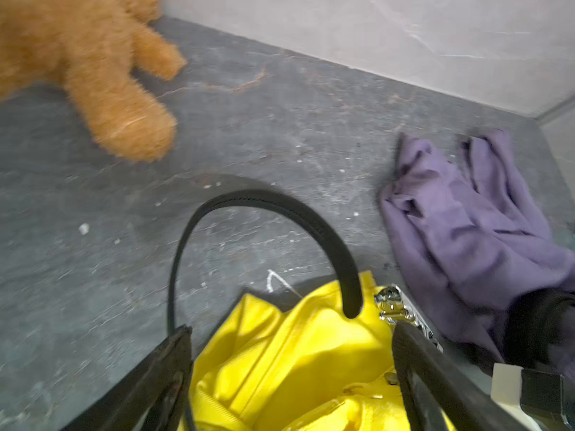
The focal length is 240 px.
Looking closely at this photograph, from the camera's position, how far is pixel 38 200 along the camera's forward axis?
25.8 cm

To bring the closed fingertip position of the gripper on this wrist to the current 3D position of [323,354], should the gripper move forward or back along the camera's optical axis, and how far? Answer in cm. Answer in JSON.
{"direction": "forward", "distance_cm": 15.9}

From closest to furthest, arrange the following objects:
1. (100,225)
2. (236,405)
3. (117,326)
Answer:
(236,405) → (117,326) → (100,225)

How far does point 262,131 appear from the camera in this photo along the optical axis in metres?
0.360

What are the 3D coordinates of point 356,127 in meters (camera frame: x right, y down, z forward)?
(0.123, -0.146, 0.417)

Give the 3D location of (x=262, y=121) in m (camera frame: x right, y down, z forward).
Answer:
(-0.037, -0.136, 0.365)

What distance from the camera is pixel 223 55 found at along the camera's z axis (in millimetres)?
383

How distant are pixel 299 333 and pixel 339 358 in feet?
0.179

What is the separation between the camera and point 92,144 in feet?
0.945

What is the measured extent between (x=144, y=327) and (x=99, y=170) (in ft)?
0.566

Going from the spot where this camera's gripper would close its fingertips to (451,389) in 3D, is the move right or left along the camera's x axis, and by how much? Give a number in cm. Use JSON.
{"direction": "right", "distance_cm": 3.8}

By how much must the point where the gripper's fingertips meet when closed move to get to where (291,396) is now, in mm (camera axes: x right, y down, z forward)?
(1, 113, 137)

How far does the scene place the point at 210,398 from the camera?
20.6 cm

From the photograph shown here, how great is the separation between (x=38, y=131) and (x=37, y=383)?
238mm

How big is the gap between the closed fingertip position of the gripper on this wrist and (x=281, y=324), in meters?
0.171

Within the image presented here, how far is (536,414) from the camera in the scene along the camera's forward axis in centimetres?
16.7

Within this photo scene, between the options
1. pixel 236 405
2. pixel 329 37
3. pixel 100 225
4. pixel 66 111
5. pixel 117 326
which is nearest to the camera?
pixel 236 405

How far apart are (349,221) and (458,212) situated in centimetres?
18.3

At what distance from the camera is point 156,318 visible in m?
0.254

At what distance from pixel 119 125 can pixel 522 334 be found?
0.551 meters

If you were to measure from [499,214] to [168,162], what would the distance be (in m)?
0.530

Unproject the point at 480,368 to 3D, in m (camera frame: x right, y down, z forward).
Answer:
(0.270, 0.200, 0.336)

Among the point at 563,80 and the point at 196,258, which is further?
the point at 563,80

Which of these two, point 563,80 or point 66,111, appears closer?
point 66,111

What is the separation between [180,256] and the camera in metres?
0.278

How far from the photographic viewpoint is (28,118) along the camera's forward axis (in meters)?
0.278
